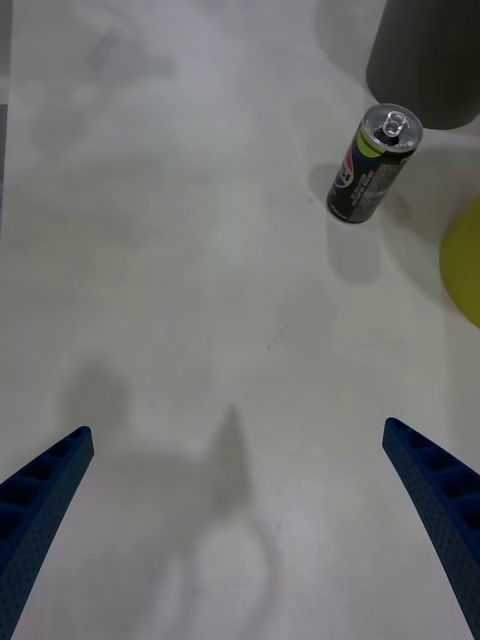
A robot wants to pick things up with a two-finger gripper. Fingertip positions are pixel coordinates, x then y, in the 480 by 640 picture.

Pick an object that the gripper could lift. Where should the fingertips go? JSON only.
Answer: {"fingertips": [[340, 132], [413, 173]]}

